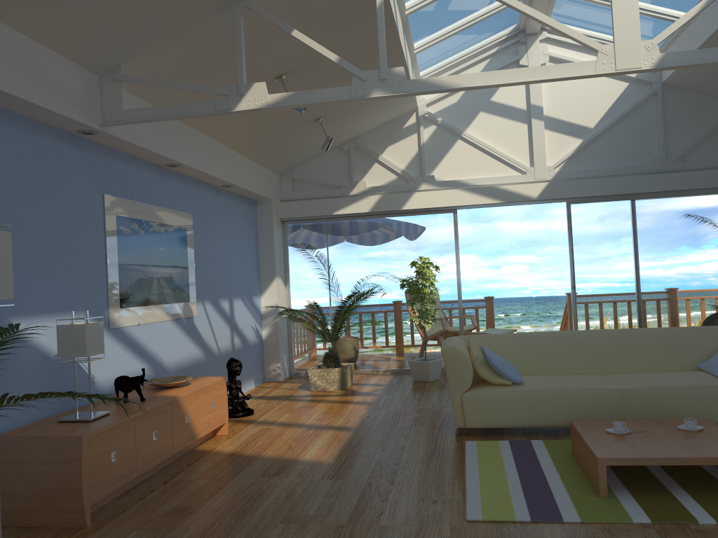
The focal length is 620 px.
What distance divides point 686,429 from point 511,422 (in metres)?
1.16

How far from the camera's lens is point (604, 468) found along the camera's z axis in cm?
308

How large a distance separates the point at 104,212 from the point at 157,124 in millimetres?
857

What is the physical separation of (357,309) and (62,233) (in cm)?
439

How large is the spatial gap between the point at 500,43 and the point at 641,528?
20.2ft

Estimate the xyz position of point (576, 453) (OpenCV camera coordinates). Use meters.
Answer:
(1.30, 1.11, 3.72)

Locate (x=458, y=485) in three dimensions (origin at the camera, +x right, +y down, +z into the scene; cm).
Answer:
(55, 119, 342)

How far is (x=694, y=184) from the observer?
703cm

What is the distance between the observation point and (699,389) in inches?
163

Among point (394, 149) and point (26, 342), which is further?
point (394, 149)

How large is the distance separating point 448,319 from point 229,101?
14.8ft

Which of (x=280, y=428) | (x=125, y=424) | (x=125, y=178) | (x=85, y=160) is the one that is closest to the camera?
(x=125, y=424)

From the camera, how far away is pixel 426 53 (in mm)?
6931

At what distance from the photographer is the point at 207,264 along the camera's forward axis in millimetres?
6007

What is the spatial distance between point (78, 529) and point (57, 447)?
41cm

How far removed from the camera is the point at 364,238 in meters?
7.77

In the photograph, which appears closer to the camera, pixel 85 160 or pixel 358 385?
pixel 85 160

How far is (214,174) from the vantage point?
580 cm

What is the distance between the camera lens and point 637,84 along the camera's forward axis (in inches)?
285

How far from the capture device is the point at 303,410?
570 cm

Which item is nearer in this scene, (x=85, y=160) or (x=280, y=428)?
(x=85, y=160)

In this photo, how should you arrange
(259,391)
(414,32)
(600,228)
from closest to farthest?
(414,32) → (259,391) → (600,228)

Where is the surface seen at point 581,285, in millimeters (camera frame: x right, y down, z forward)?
(2607, 193, 7283)
